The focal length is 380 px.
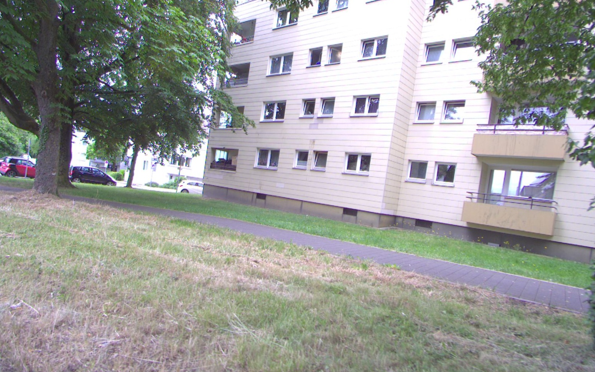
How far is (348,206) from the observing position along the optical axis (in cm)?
1805

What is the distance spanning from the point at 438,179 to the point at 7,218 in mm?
15876

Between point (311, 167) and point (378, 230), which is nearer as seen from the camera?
point (378, 230)

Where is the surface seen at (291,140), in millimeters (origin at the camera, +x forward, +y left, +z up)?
(20822, 339, 2363)

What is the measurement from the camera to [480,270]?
871 cm

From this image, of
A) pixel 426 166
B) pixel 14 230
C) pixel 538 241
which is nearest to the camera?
pixel 14 230

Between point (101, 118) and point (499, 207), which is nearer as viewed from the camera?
point (499, 207)

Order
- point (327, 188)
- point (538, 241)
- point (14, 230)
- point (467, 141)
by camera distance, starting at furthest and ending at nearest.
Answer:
point (327, 188) → point (467, 141) → point (538, 241) → point (14, 230)

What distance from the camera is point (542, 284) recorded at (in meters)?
7.77

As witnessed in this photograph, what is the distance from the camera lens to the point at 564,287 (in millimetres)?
7719

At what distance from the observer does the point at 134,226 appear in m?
7.99

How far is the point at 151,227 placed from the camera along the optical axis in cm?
835

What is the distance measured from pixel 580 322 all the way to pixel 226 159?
931 inches

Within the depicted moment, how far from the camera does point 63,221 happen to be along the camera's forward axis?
7.33 metres

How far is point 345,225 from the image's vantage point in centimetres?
1595

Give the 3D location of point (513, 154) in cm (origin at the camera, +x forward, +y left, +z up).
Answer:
(1450, -811, 114)

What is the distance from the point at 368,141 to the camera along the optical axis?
58.0 feet

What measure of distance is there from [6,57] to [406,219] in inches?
614

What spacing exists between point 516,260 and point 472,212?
4.15 metres

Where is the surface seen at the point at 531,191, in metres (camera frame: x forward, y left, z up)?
(15.59, -9.50, -0.24)

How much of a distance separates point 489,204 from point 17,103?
2226 centimetres

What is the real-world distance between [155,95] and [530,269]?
15075 mm
